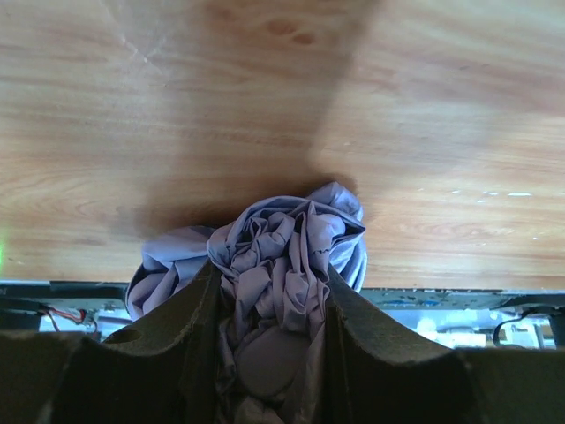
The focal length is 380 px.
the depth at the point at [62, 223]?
The point at [62, 223] appears at a camera distance of 0.168 meters.
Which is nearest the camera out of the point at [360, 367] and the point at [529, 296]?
Of the point at [529, 296] and the point at [360, 367], the one nearer the lens is the point at [360, 367].
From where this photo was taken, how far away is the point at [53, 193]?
From the lens, the point at [53, 193] is about 0.136 meters away.
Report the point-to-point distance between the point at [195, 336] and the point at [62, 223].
The direct distance between the point at [195, 336] and the point at [62, 223] works out to 0.123 meters.
